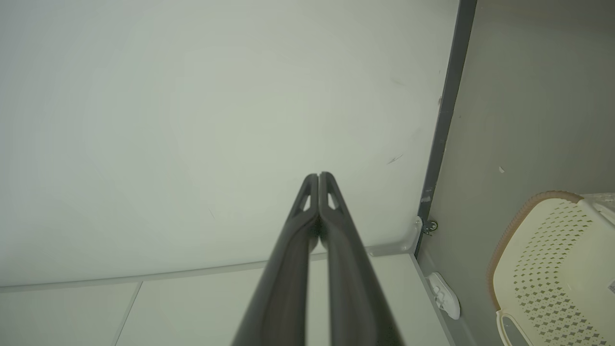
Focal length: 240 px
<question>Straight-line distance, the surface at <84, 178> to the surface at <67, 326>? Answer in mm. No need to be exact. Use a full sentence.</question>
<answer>The real-world distance between the surface at <84, 178> and the surface at <67, 326> is approximately 583 mm.</answer>
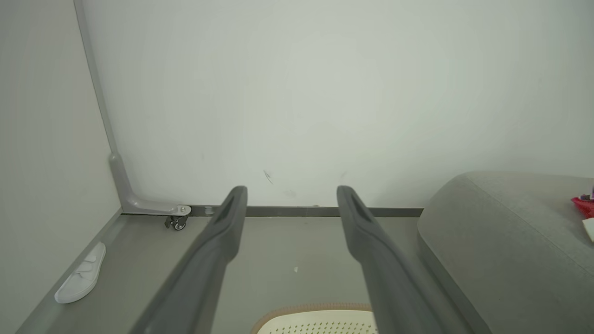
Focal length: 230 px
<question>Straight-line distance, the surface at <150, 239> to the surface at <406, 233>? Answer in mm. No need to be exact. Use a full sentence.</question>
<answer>The real-world distance between the surface at <150, 239> and the surface at <406, 233> is approximately 836 mm.</answer>
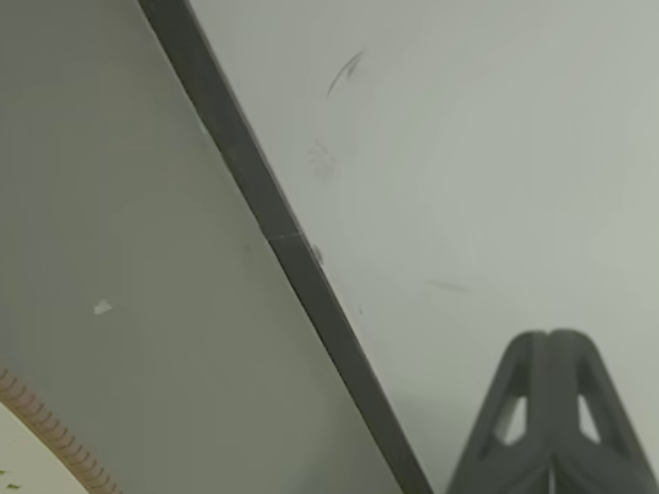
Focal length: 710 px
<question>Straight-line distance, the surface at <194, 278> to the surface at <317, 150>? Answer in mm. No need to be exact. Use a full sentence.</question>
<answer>The real-world distance between the surface at <194, 278> and the surface at <317, 150> is approximately 167 mm.</answer>
